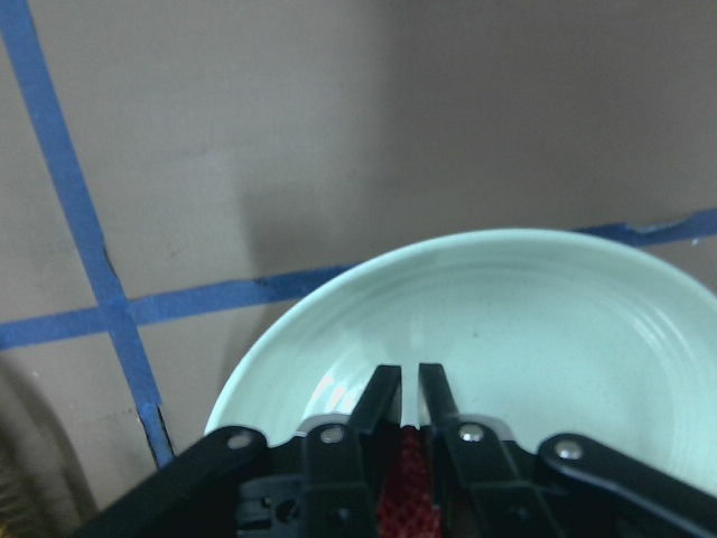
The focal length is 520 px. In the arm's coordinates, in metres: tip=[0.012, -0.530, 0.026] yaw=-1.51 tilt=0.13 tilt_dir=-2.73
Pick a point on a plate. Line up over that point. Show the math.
Plate: pixel (558, 331)
Where the gripper would land: (405, 394)
Offset right in the image ≈ 0.055 m
Offset up in the image ≈ 0.009 m
Image right, in the arm's axes = (cos(yaw), sin(yaw)) = (cos(-1.51), sin(-1.51)) = (0.061, -0.998)
Image up, in the arm's axes = (-sin(yaw), cos(yaw)) = (0.998, 0.061)
Move = offset right × image right + offset up × image up = 0.055 × (0.061, -0.998) + 0.009 × (0.998, 0.061) = (0.012, -0.054) m
Target = tip + move = (0.012, -0.530) + (0.012, -0.054) = (0.024, -0.584) m
Distance to move = √(0.012² + (-0.054)²) = 0.055 m
Lined up already (within 0.02 m)? 0.055 ≥ 0.02, so no
